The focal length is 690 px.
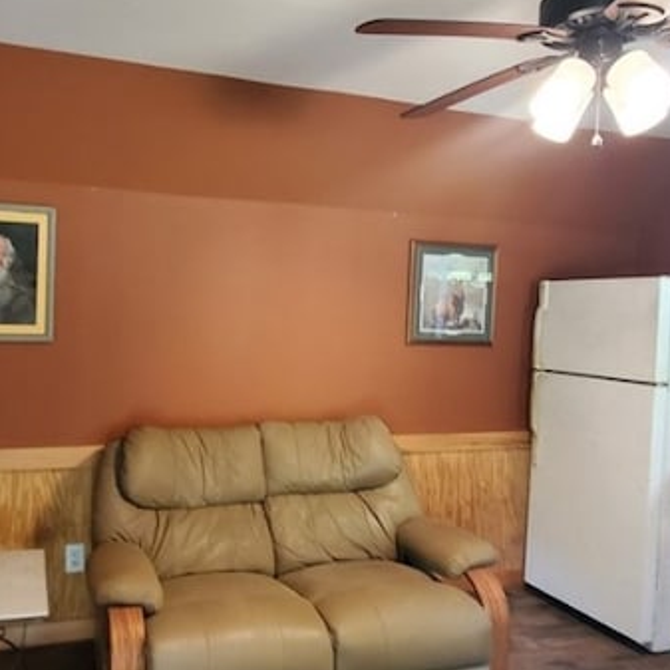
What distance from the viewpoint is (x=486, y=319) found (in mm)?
3851

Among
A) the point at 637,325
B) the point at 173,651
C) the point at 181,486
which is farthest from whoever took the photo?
the point at 637,325

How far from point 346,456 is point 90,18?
2013 mm

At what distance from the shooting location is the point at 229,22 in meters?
2.27

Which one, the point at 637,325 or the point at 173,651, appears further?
the point at 637,325

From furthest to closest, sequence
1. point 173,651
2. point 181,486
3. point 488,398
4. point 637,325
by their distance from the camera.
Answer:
point 488,398 → point 637,325 → point 181,486 → point 173,651

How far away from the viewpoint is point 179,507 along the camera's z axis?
8.97ft

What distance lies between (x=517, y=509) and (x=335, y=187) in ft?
6.72

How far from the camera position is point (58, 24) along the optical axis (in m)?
2.21

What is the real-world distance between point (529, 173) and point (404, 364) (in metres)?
1.14

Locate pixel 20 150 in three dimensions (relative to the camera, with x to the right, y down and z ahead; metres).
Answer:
(-1.27, -0.75, 2.63)

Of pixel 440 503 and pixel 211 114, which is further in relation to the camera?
pixel 440 503

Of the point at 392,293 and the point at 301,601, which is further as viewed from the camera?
the point at 392,293

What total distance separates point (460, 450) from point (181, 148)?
7.04 ft

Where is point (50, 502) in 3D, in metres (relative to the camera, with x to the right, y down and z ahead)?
(-1.25, 0.73, 2.86)

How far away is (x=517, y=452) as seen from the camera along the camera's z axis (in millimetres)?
3978

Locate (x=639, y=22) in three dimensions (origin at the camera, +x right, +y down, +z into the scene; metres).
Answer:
(0.69, -0.73, 1.73)

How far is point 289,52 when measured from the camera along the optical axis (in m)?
2.53

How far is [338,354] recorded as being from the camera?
11.4ft

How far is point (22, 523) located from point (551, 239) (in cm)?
308

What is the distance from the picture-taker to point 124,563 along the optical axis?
2.28m

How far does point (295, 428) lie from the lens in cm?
308

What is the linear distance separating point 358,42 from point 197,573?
205 cm
